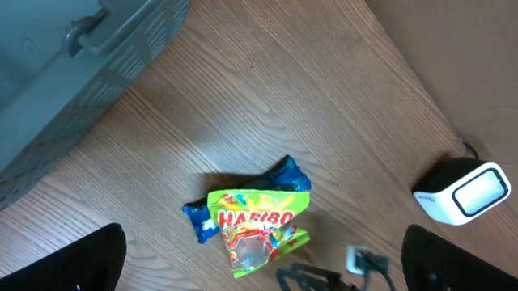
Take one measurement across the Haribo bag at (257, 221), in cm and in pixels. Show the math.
Actual span ≈ 13.8 cm
Edges: (222, 235), (308, 202)
Apparent span = √((308 - 222)² + (235 - 202)²) = 92 px
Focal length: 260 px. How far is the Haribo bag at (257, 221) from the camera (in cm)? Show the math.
Depth = focal length · actual span / apparent span = 260 · 13.8 / 92 = 39.0 cm
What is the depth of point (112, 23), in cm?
15.4
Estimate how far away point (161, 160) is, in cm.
38.5
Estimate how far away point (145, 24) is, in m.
0.19
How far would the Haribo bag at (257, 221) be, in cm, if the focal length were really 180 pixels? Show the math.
Depth = focal length · actual span / apparent span = 180 · 13.8 / 92 = 27.0 cm
